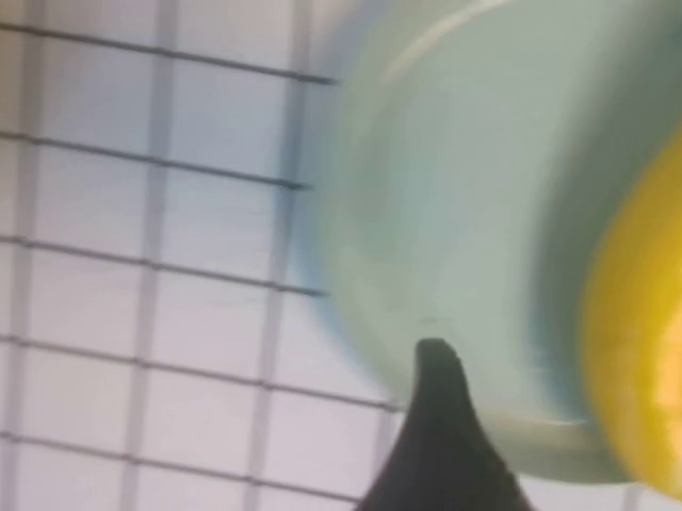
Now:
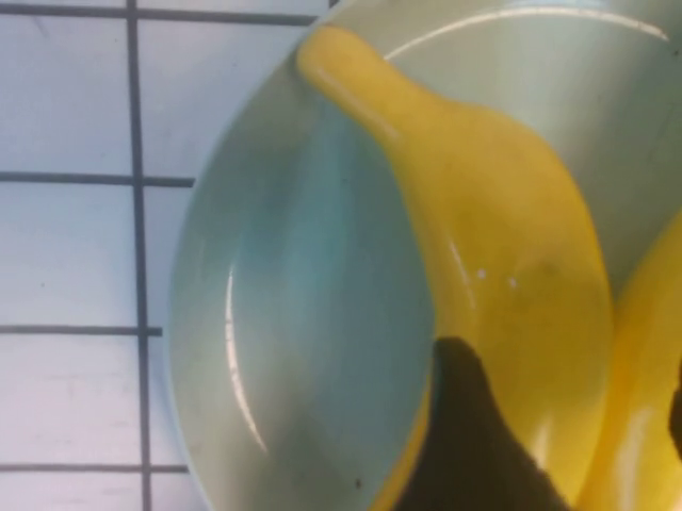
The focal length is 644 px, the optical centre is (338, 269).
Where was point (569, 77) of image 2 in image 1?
[600, 40]
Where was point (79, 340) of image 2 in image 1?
[221, 188]
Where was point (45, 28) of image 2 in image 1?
out of view
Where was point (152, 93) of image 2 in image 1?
[303, 17]
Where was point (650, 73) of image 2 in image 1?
[659, 46]
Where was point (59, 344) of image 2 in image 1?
[206, 189]
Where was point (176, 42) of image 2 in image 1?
out of view
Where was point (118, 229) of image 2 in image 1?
[263, 111]
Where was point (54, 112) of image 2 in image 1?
[234, 22]
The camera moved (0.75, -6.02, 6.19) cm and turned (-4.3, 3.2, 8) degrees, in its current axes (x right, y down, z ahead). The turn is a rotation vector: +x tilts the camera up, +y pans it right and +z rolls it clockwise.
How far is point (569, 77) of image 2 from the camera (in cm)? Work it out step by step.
In image 1: (600, 40)
Lens distortion: small
Corrected for the turn = (600, 40) rotated by (4.3, -3.2, -8) degrees = (529, -43)
Parallax in y = -43 - 77 = -120 px
Pixels from centre = -43 - 269 = -312 px
Depth = (focal length * move down - pixels from centre * move ahead) / parallax = (644 * (-6.02) - (-312) * 6.19) / (-120) = (-3876.88 - (-1931.28)) / (-120) = -1945.6 / (-120) = 16.2 cm
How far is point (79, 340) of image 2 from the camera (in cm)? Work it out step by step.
In image 1: (221, 188)
Lens distortion: small
Corrected for the turn = (221, 188) rotated by (4.3, -3.2, -8) degrees = (168, 157)
Parallax in y = 157 - 340 = -183 px
Pixels from centre = 157 - 269 = -112 px
Depth = (focal length * move down - pixels from centre * move ahead) / parallax = (644 * (-6.02) - (-112) * 6.19) / (-183) = (-3876.88 - (-693.28)) / (-183) = -3183.6 / (-183) = 17.4 cm
